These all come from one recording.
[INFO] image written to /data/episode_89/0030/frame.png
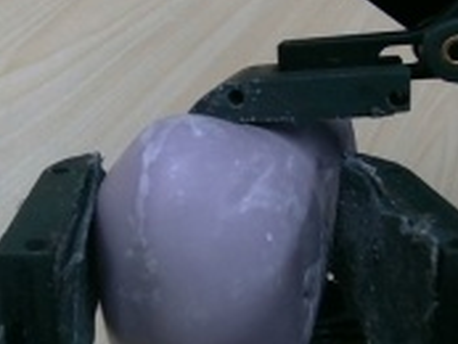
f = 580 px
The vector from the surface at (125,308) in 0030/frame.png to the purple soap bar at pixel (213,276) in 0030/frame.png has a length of 14 mm.
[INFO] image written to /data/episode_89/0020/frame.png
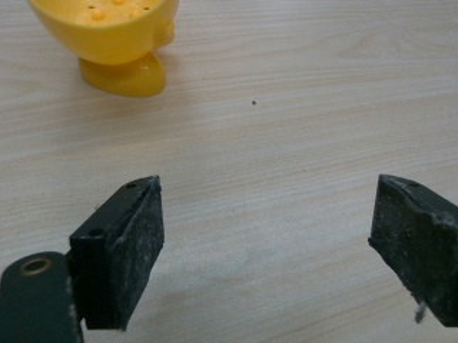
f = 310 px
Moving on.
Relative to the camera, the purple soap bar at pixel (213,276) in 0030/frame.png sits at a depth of 83 mm.
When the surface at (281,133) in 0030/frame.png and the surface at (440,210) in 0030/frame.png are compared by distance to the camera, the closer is the surface at (440,210) in 0030/frame.png.
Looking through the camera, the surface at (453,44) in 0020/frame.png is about 266 mm away.
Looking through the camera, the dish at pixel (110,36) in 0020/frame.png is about 143 mm away.
